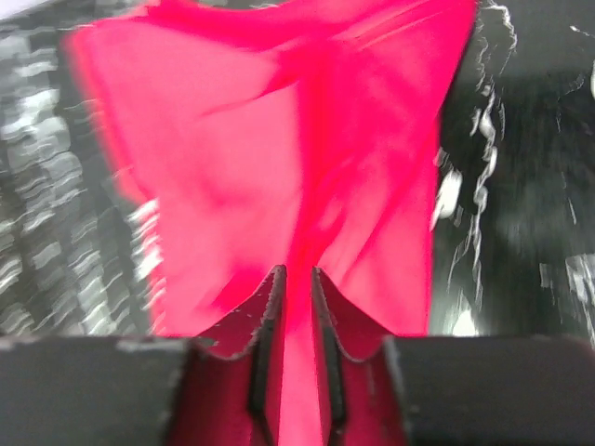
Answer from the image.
Between the point at (x=158, y=426) and the point at (x=418, y=309), the object deeper in the scene is the point at (x=418, y=309).
Between the point at (x=442, y=225) and the point at (x=206, y=158), the object deeper in the scene is the point at (x=206, y=158).
Between the point at (x=395, y=408) and the point at (x=436, y=97), the object deeper in the scene is the point at (x=436, y=97).
The pink t-shirt at (x=280, y=139) appears at a camera distance of 0.252 metres.
From the look of it, the point at (x=221, y=160) is 0.276 metres from the camera.
